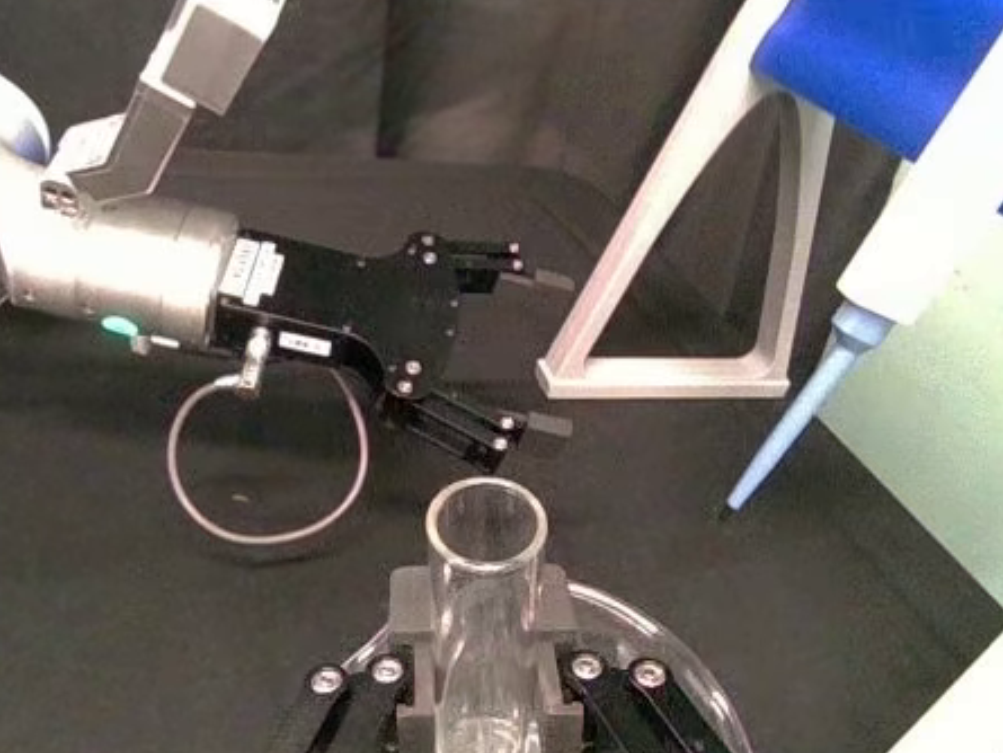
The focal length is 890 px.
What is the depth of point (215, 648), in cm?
34.9
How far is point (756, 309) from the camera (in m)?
0.901
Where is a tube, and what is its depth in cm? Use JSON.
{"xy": [485, 521], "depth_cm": 14.4}
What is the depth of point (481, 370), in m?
0.545
